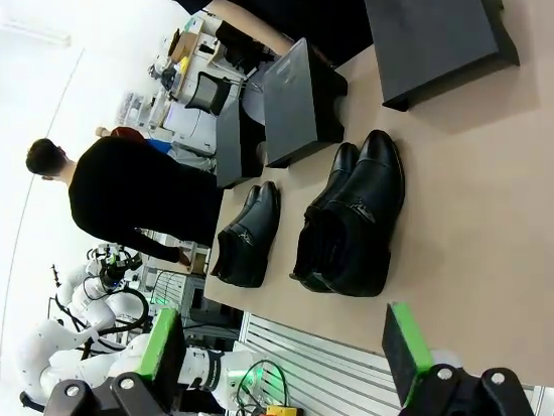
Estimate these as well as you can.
Could you work out the distance between the surface at (420,276) and the surface at (86,60) in mm? 5384
Quick sanity check: the surface at (99,131) more than 2000 mm out from the camera? Yes or no? Yes.
Is it the case that the surface at (274,409) lies farther from the camera than the surface at (420,276)? Yes or no? Yes.
From where this photo was taken, how far away is the surface at (86,60) in mm? 4418
I'd like the distance from the camera to the surface at (268,271). In mm, please. 860
What depth does the camera see the surface at (442,319) at in mm? 411
Work out how far the surface at (202,318) is from the camera's viewpoint. In mm, please. 2077
